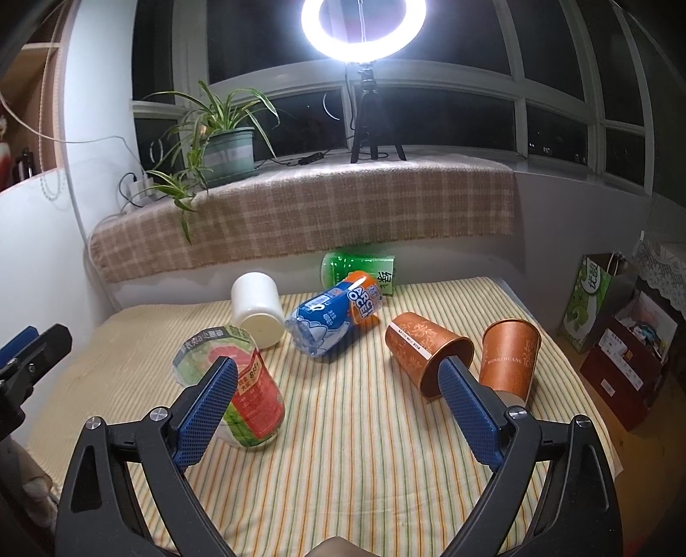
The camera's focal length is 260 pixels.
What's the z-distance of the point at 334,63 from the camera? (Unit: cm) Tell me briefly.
The camera is separated from the point at 334,63 by 80.7 centimeters.
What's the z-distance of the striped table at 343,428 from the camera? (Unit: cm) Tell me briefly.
The camera is separated from the striped table at 343,428 by 22.8 centimeters.
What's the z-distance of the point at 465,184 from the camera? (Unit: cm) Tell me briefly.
The camera is separated from the point at 465,184 by 38.5 centimeters.
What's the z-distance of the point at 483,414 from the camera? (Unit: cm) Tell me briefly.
The camera is separated from the point at 483,414 by 6.7 centimeters.
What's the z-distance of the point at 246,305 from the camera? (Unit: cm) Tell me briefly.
The camera is separated from the point at 246,305 by 31.0 centimeters.
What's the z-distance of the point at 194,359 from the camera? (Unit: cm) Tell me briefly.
The camera is separated from the point at 194,359 by 19.8 centimeters.
